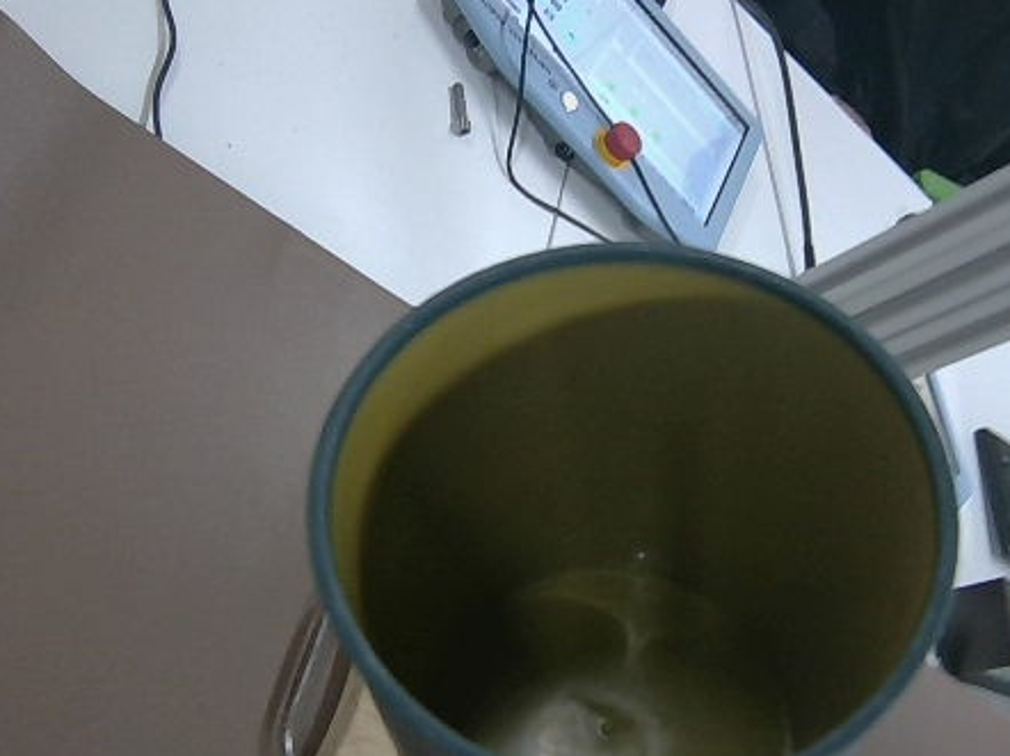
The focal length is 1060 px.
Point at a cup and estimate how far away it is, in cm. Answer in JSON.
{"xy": [629, 558], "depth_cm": 18.6}
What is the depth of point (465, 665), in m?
0.18
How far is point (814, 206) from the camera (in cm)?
108.7
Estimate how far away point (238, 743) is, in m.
0.40
